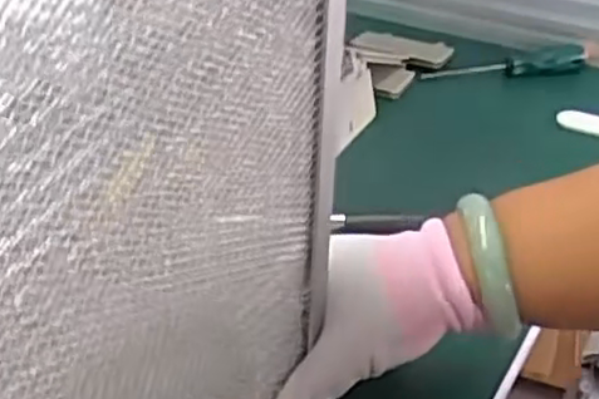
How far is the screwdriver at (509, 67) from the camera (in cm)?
71.1
